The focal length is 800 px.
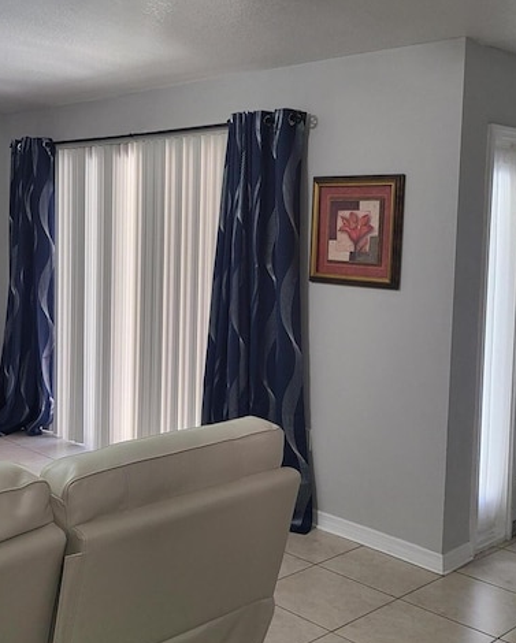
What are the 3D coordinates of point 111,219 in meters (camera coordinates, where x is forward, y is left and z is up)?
(5.25, 0.98, 0.68)

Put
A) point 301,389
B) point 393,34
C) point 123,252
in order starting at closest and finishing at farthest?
point 393,34
point 301,389
point 123,252

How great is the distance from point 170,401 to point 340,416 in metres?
1.28

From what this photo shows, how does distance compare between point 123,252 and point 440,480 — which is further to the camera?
point 123,252

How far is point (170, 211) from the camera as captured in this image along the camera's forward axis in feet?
16.0

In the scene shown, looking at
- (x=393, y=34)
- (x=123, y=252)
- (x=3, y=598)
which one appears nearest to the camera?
(x=3, y=598)

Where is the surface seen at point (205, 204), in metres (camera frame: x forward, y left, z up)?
(4.67, 0.31, 0.69)

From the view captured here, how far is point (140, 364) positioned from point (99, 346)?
45 centimetres

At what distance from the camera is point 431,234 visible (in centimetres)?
371

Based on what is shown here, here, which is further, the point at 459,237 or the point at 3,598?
the point at 459,237

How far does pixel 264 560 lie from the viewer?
2345 mm

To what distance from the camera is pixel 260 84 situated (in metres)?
4.33

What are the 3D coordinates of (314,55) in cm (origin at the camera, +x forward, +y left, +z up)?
(397, -28, 134)

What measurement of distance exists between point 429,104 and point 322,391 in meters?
1.51

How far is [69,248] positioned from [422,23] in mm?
3099

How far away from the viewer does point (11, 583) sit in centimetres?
174

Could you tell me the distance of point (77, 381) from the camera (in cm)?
562

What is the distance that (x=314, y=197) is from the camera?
4131mm

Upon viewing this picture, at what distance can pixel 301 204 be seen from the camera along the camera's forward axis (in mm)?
4203

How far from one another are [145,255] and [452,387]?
2194 mm

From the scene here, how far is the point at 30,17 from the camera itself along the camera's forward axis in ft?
12.1

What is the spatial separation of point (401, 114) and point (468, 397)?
4.48 ft

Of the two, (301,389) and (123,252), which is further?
(123,252)
